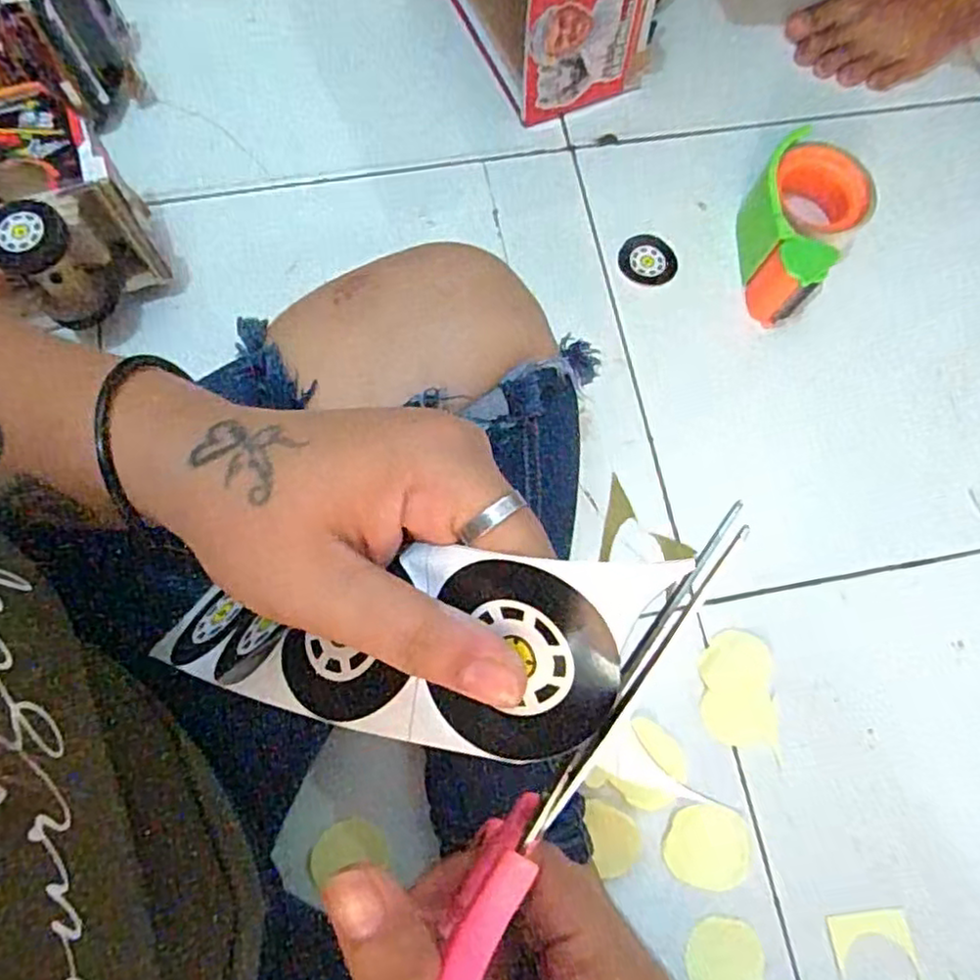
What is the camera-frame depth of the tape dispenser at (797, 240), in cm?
54.6
